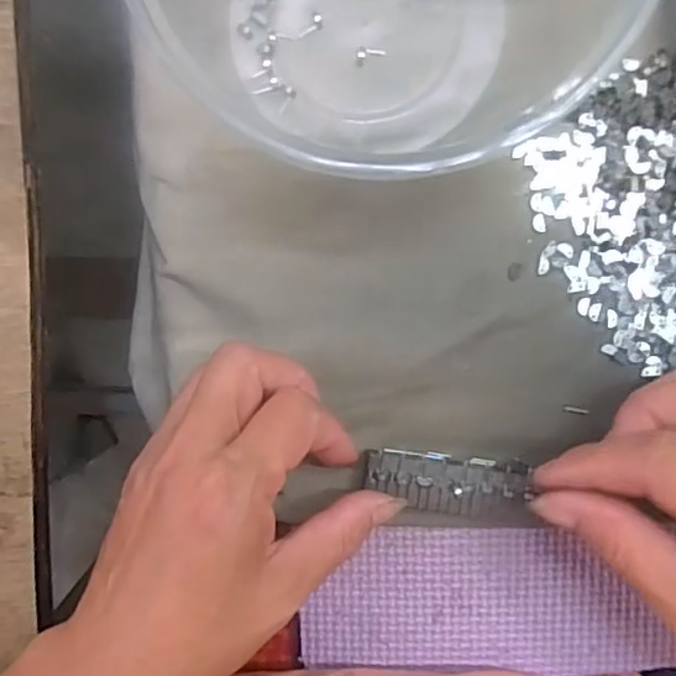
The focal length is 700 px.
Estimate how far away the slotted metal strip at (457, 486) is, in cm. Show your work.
Edge pixels: (360, 479), (532, 497)
Actual size: about 6.4 cm
Size in pixels = sqrt((532 - 360)^2 + (497 - 479)^2) = 173 px
Depth = focal length * actual size / size in pixels = 700 * 6.4 / 173 = 25.9 cm
